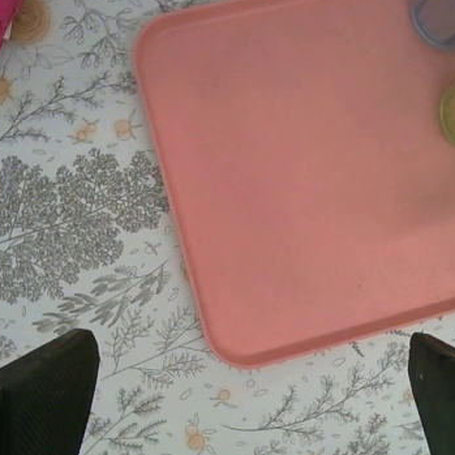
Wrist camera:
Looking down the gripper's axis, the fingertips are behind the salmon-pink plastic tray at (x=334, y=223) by 208mm.
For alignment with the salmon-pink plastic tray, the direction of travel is right.
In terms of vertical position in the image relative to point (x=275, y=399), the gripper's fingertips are further up.
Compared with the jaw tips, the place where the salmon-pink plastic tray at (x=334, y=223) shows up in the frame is higher.
